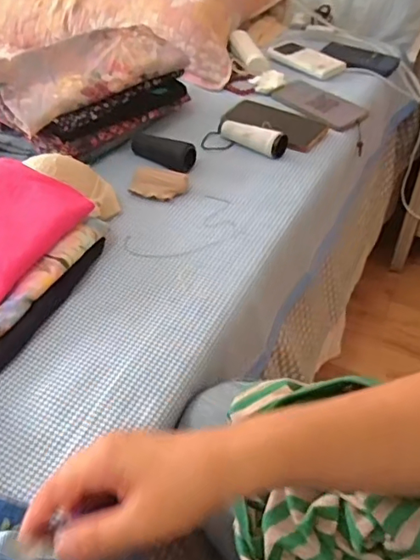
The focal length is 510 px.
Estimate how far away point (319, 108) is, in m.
0.88
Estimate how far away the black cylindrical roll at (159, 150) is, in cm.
78.0
